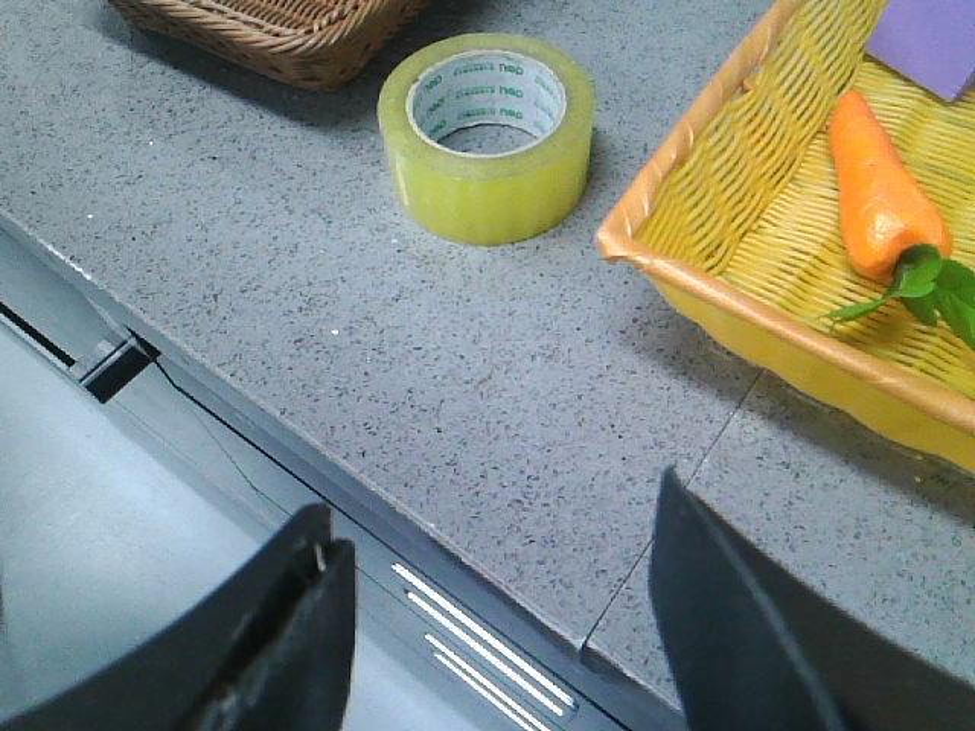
If a divider were set up midway between the orange carrot and the tape, which compartment would the tape end up in, from the camera's view: left or right?
left
If this photo were rotated a quarter turn counterclockwise, would the tape end up above or below the orange carrot?
below
A caption banner slides in from one edge of the photo. From which edge, bottom or top, must it come to cover the orange carrot before the tape?
bottom
